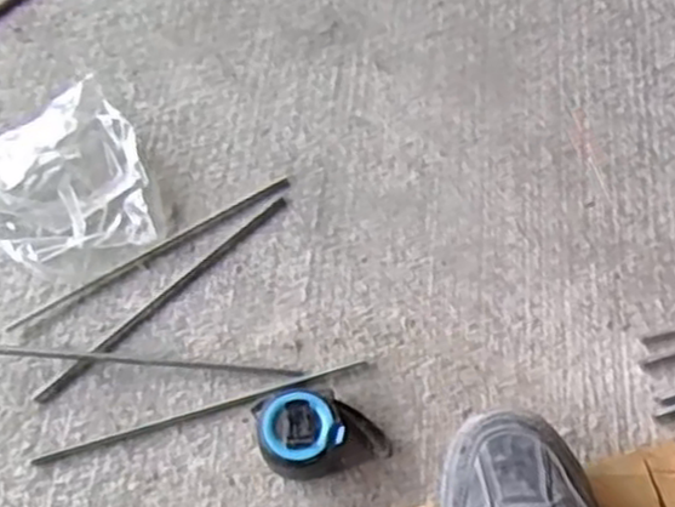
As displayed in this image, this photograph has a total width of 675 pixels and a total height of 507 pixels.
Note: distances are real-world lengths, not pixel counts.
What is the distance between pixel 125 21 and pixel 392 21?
26.6 centimetres

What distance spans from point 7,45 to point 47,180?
0.184 m

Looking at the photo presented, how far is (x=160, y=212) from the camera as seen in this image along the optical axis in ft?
2.512

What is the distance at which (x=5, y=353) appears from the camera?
0.701 metres

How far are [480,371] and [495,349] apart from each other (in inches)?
0.86

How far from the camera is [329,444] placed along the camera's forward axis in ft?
2.028

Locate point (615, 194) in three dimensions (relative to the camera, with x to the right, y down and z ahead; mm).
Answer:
(238, -50, 761)

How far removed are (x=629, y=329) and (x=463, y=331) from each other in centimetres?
13.0

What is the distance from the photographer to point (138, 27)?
87.5 cm

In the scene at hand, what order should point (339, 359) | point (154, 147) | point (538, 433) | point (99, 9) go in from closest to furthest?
point (538, 433)
point (339, 359)
point (154, 147)
point (99, 9)

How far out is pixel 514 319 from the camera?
0.703 meters

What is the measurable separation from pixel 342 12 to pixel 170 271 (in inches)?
12.95

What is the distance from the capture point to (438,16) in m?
0.873

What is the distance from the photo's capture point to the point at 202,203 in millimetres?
771

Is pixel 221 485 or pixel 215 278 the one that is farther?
pixel 215 278

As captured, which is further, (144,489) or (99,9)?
(99,9)

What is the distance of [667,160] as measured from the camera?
0.777 m

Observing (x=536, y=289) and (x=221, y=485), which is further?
(x=536, y=289)

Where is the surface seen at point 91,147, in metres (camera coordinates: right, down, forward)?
(-0.218, -0.094, 0.784)

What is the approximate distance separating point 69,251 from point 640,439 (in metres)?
0.478

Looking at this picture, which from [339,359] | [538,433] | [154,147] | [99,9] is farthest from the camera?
[99,9]

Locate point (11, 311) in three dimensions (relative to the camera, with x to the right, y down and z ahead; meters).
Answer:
(-0.269, 0.047, 0.728)

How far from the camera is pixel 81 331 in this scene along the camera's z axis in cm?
71.0
